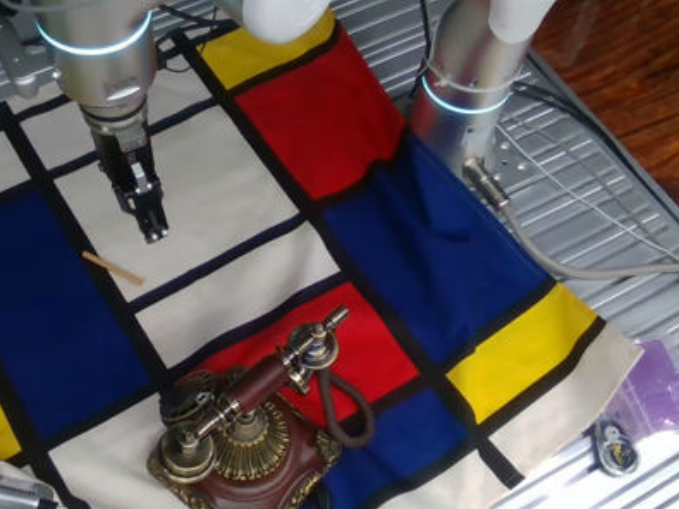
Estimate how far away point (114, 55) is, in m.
0.698
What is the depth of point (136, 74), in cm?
72.6
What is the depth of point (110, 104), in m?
0.740
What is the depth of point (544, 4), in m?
0.933
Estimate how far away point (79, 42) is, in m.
0.670
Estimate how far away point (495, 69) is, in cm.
101.2
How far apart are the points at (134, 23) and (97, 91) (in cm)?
7.8
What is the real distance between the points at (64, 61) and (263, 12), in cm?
19.3
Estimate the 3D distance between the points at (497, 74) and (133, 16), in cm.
54.3
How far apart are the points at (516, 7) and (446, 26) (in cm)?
11.6
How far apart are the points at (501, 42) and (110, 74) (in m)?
0.513
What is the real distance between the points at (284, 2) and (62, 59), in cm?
21.0
